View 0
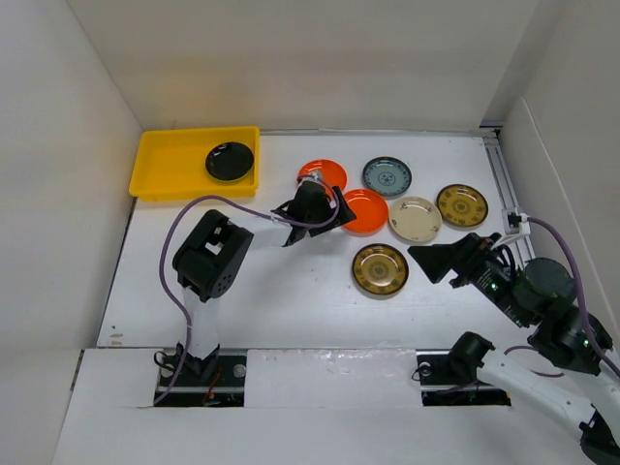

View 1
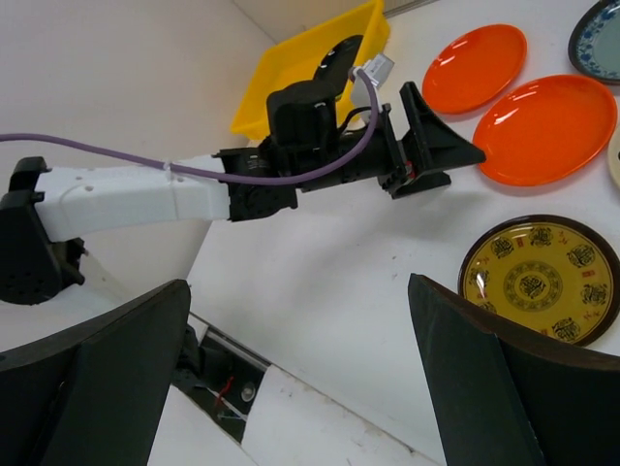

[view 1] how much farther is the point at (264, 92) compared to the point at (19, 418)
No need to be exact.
91 cm.

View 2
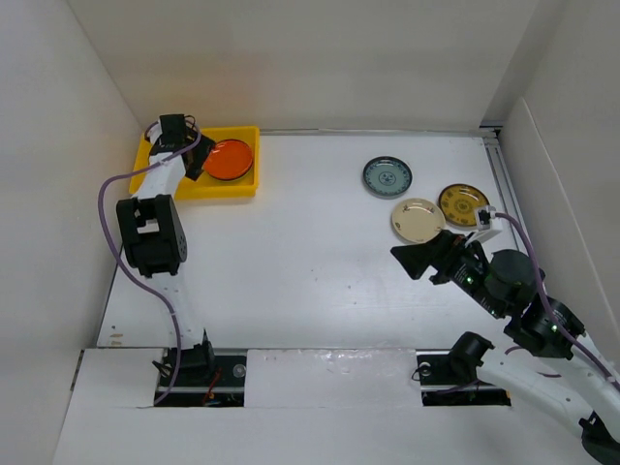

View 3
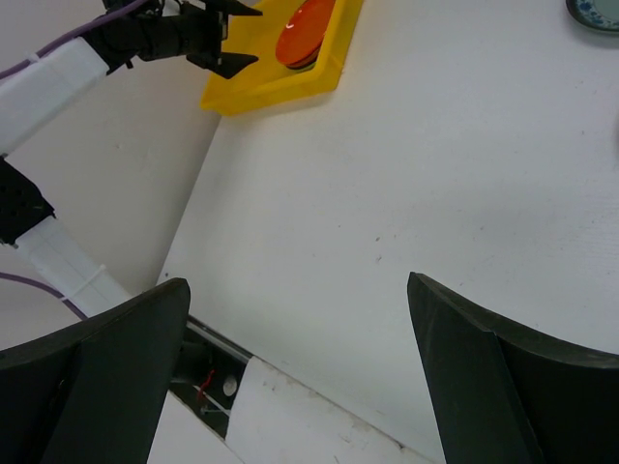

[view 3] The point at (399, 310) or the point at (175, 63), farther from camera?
The point at (175, 63).

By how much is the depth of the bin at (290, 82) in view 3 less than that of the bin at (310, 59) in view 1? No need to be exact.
26 cm.

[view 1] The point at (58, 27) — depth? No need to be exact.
71 cm.

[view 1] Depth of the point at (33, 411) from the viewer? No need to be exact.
7 cm.

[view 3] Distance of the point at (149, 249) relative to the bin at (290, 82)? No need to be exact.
48 cm.

